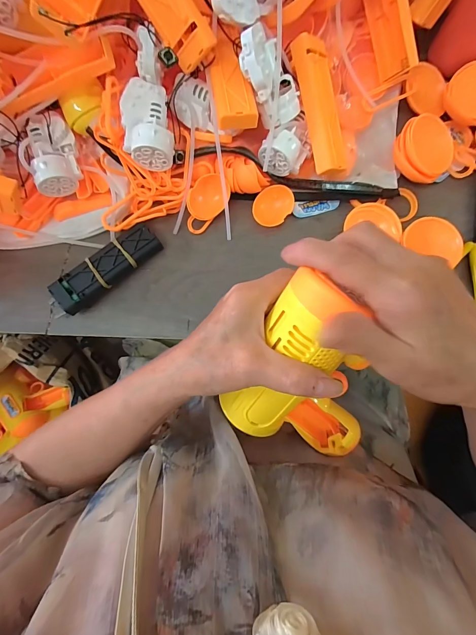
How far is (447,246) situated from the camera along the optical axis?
286mm

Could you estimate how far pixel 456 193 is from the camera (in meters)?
0.313

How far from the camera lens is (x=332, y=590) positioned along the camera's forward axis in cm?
15.2

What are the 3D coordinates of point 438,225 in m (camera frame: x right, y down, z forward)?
(0.192, -0.088, 0.292)

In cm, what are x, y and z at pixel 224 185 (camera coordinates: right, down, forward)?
(-1.3, -12.5, 28.9)

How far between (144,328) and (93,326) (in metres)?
0.053

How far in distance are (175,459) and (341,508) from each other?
110mm

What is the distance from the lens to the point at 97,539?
0.169m

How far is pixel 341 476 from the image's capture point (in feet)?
0.685

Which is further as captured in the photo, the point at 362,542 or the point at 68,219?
the point at 68,219

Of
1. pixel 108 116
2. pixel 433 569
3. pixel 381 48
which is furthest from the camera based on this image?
pixel 381 48

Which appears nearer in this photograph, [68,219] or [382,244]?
[382,244]

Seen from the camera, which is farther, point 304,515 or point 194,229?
point 194,229

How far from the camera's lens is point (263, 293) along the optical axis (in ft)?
0.664

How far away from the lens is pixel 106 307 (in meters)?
0.304

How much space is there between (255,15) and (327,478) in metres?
0.349

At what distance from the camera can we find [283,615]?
129 millimetres

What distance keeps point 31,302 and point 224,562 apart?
0.288 metres

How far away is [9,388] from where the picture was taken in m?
0.555

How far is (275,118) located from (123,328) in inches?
9.25

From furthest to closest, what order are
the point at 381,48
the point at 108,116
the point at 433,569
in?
the point at 381,48 > the point at 108,116 > the point at 433,569

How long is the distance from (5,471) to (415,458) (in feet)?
1.961

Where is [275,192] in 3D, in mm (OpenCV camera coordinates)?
(36, -122, 298)
